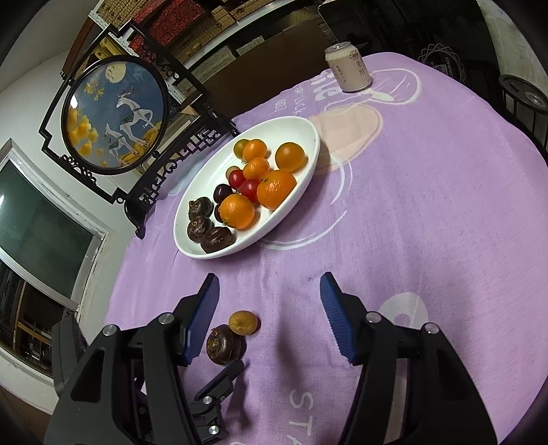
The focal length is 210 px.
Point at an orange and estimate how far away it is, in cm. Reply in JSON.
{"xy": [278, 182], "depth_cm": 21.0}
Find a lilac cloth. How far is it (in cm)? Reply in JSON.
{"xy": [425, 215], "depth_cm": 14.0}
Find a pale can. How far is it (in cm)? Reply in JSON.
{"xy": [343, 58], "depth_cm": 25.5}
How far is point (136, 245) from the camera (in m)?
0.499
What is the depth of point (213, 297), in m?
0.106
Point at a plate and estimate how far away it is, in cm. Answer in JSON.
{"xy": [288, 128], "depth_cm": 30.4}
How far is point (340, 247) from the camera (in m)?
0.177
